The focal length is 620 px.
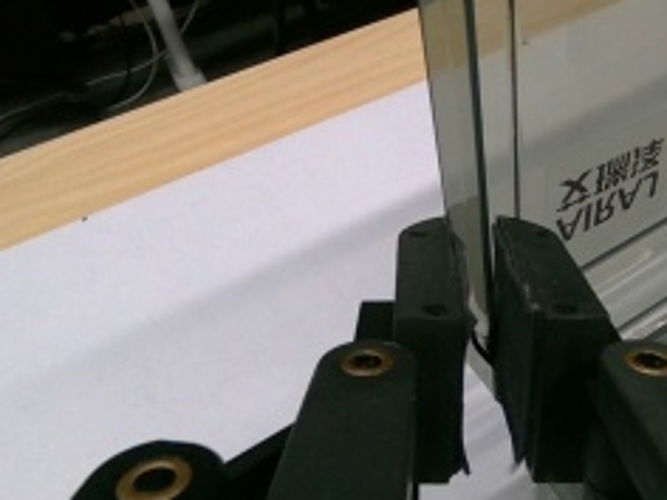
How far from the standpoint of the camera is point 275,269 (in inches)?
8.13

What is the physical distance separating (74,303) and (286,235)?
7.1 centimetres

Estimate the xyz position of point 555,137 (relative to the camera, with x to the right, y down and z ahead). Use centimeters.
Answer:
(3.8, -1.9, 10.1)

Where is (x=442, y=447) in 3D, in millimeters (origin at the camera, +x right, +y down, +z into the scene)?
(15, 27, 83)

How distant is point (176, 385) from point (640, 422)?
0.479ft

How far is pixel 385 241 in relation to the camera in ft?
0.674

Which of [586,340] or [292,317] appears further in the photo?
[292,317]

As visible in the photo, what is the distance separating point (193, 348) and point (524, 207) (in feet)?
0.389

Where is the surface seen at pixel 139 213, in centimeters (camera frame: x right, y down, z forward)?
(-7.0, -1.3, 24.0)

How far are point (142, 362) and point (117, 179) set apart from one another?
5.01 inches

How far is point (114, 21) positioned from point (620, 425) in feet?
6.047

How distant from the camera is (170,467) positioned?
0.065 m

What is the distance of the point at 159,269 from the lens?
0.218 meters

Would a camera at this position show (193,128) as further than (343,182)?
Yes

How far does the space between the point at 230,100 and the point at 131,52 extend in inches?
60.49

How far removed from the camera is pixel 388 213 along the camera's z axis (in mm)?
214

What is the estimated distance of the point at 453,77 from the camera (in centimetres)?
8.9

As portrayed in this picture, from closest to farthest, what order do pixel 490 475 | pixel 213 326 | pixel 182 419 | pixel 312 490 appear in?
1. pixel 312 490
2. pixel 490 475
3. pixel 182 419
4. pixel 213 326

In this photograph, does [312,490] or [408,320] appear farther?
[408,320]

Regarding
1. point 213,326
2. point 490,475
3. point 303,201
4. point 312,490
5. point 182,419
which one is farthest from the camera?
point 303,201

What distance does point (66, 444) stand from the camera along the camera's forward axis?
0.581ft

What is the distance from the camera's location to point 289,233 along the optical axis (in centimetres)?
21.7

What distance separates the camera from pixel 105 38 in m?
1.786
